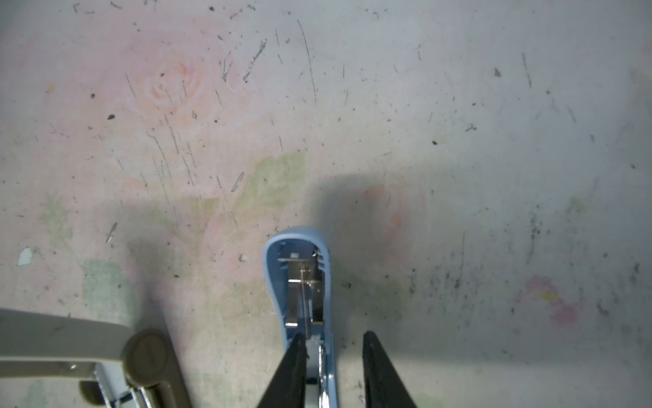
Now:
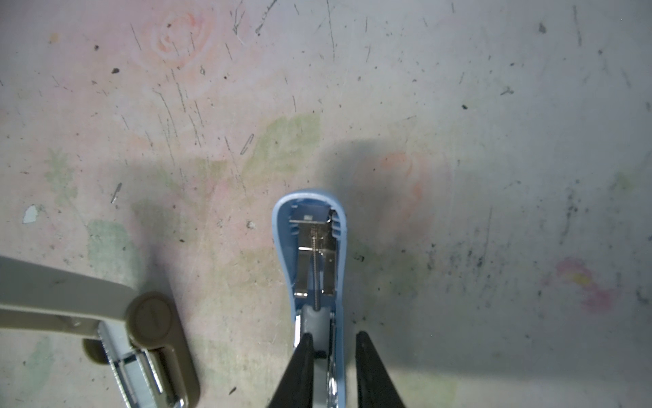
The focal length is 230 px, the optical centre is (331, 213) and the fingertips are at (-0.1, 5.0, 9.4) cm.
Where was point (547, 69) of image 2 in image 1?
[504, 108]
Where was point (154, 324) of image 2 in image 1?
[150, 361]
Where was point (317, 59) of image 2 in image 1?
[300, 103]
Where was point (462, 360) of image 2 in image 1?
[447, 378]
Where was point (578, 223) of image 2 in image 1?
[541, 243]
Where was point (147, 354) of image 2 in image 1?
[143, 392]
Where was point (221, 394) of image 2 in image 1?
out of view
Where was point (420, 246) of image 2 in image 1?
[402, 271]
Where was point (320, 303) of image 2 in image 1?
[310, 331]
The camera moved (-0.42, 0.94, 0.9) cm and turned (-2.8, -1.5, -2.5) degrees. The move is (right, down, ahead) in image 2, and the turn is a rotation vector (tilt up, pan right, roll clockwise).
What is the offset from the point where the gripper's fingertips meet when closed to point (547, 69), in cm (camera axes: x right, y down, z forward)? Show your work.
In image 1: (504, 108)
Lens distortion: small
Corrected for the turn = (504, 108) rotated by (2.8, 1.5, 2.5) degrees = (523, 100)
Shift in y = 100 − 69 = 31 px
Pixels from centre = 100 − 213 = -113 px
Depth = (focal length × move down − pixels from centre × move ahead) ÷ shift = (230 × 0.94 − (-113) × 0.9) ÷ 31 = (216.2 − (-101.7)) ÷ 31 = 317.9 ÷ 31 = 10.3 cm
Right of the camera ≈ 9.7 cm
Down from the camera ≈ -6.1 cm
From the fingertips = (right, down, depth) − fingertips = (9.7, -6.1, 10.3) − (-0.1, 5.0, 9.4) = (9.8, -11.1, 0.9) cm
Between the fingers? no
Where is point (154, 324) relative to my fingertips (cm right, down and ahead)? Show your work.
In image 1: (150, 361)
Lens distortion: small, but non-square pixels can throw off triangulation
Depth ≈ 11.5 cm
Right of the camera ≈ -8.9 cm
Down from the camera ≈ 5.2 cm
From the fingertips = (right, down, depth) − fingertips = (-8.9, 5.2, 11.5) − (-0.1, 5.0, 9.4) = (-8.8, 0.2, 2.1) cm
Between the fingers? no
